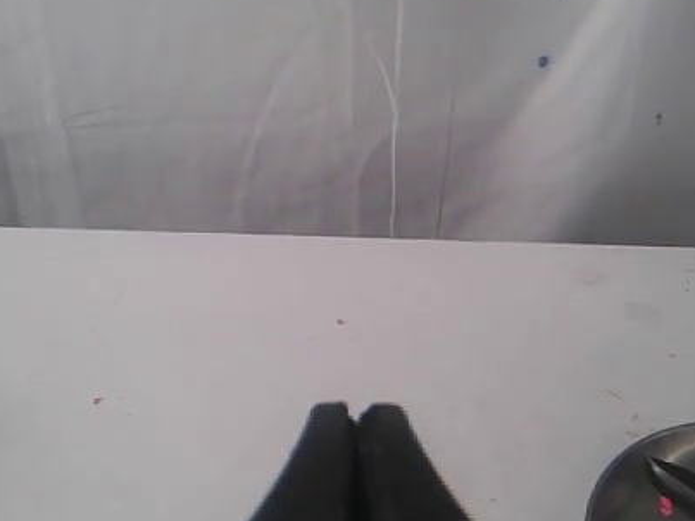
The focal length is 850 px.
Straight-line distance, the spot at <645, 271> to the spot at <559, 25>? [meters] 0.236 m
Compare the spot at <287, 495> with the spot at <42, 294>: which one is closer to the camera? the spot at <287, 495>
distance from camera to the spot at <645, 271>? [meters] 0.756 m
How far into the scene is the spot at <9, 123>, counting from the camera? [meters] 0.828 m
what is distance of the spot at <690, 297> to the camera
[meters] 0.722 m
i need the depth for the spot at <599, 292>
[meters] 0.724 m
